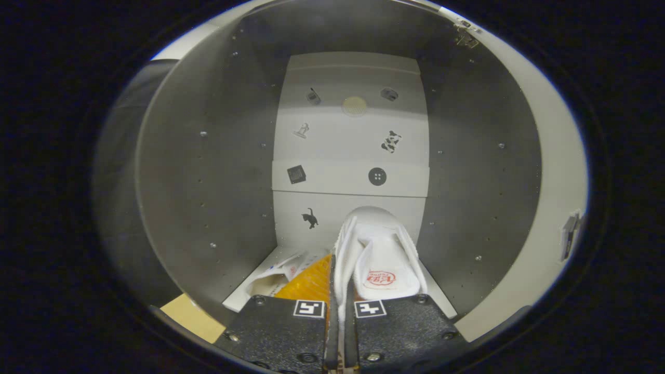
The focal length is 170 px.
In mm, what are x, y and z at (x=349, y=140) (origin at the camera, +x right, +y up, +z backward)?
(24, 126, -335)

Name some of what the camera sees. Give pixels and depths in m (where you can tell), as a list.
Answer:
- cabinet floor [236, 298]: 0.176 m
- white shoe [382, 254]
- hinge [466, 39]
- open shoe cabinet [208, 171]: 0.166 m

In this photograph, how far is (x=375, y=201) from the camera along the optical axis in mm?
348

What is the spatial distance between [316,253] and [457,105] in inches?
16.66

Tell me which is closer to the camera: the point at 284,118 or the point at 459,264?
the point at 459,264

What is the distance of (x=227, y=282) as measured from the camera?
0.18 meters

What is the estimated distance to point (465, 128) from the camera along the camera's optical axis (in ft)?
0.62

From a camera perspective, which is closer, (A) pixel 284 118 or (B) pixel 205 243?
(B) pixel 205 243

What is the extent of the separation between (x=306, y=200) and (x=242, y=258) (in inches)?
7.42

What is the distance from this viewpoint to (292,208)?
360mm

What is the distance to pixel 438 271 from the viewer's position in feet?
0.80

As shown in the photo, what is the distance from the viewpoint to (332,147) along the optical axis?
338 millimetres

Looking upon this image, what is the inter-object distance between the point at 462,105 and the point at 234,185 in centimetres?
38.5

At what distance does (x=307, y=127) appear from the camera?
33.5 cm

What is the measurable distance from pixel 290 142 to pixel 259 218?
0.633 feet

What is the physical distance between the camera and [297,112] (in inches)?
13.03

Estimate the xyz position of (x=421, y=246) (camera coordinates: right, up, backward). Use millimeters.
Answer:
(190, -139, -340)
